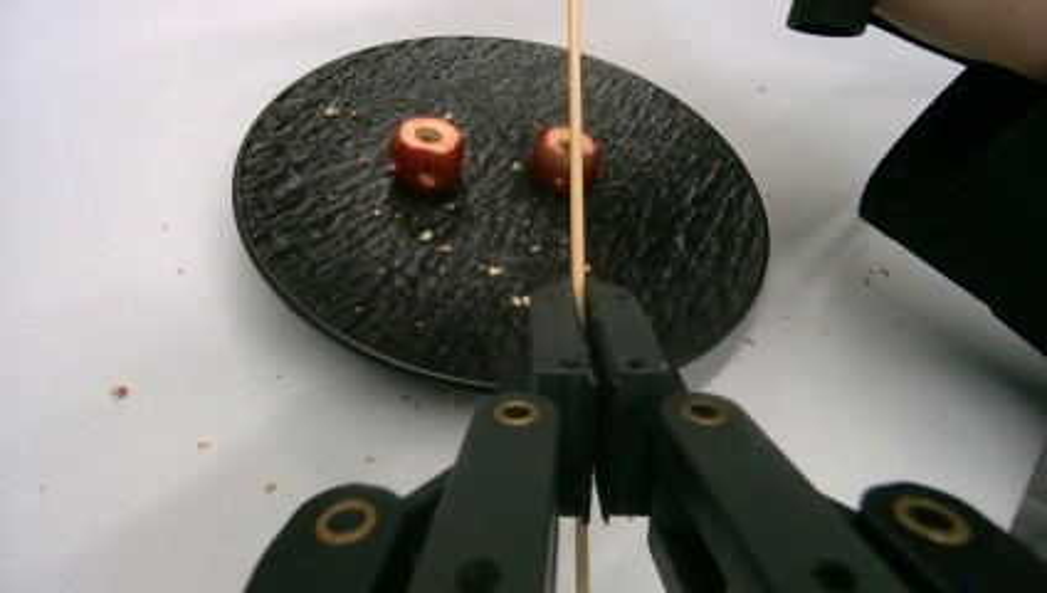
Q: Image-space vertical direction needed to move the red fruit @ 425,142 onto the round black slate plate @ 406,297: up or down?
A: down
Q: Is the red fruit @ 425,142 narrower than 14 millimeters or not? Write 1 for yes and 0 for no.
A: 0
